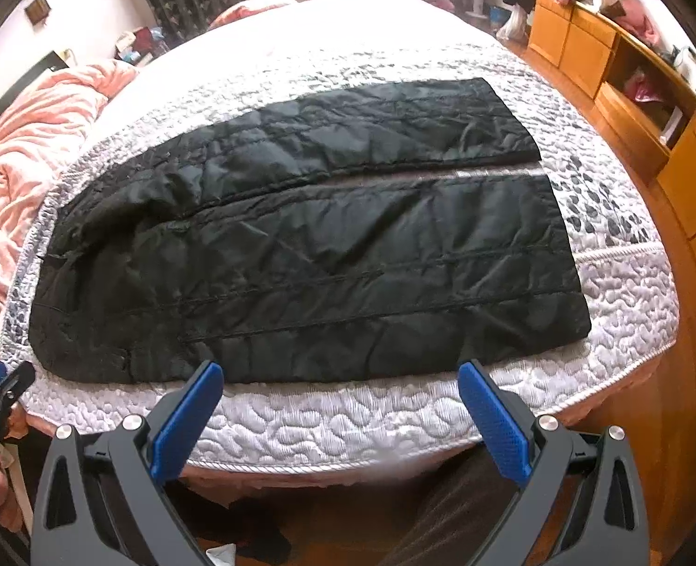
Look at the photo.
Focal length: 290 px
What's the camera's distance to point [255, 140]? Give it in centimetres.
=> 35.1 cm
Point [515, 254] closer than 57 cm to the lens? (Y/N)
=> Y
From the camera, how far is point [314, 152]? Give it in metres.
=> 0.329 m
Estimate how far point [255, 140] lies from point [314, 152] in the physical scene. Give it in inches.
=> 3.8 in
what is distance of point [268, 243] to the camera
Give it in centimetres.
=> 29.1 cm
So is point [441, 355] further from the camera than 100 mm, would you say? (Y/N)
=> Y
